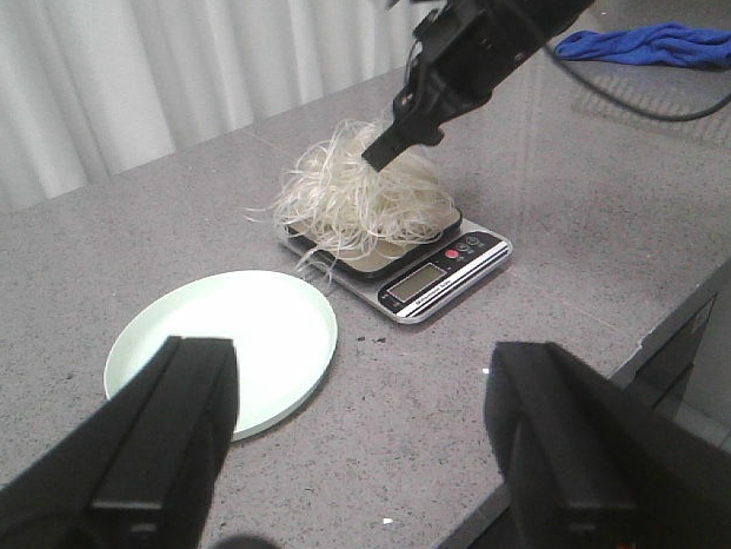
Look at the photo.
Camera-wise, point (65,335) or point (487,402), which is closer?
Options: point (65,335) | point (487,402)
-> point (487,402)
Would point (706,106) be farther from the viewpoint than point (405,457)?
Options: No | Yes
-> Yes
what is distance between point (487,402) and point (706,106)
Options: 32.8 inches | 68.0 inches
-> 32.8 inches
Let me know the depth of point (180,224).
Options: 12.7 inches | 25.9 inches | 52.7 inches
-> 25.9 inches
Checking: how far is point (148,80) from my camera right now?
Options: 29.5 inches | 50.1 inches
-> 29.5 inches
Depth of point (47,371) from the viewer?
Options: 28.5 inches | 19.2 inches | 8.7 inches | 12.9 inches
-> 19.2 inches
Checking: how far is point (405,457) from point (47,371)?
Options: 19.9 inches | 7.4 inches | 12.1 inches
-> 12.1 inches
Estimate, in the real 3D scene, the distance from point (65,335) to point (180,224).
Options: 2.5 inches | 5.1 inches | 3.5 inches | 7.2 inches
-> 7.2 inches
